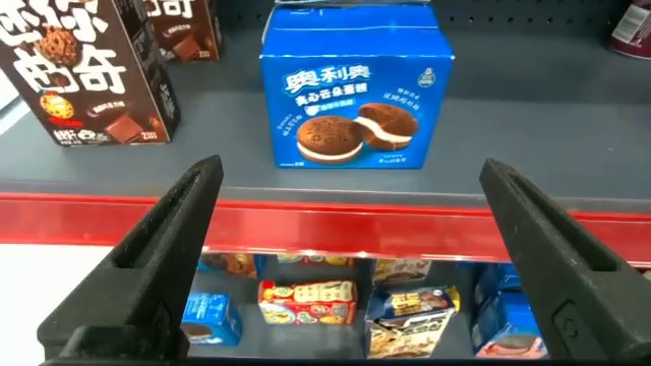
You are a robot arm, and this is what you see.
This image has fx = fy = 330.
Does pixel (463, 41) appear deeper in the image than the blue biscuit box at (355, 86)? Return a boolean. true
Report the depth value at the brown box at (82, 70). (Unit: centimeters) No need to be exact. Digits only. 22
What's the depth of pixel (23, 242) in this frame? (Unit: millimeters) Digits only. 246
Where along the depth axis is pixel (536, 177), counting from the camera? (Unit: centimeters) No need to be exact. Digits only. 24
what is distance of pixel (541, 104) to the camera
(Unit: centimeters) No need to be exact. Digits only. 31
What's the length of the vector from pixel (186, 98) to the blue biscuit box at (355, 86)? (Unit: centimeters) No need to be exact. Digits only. 19
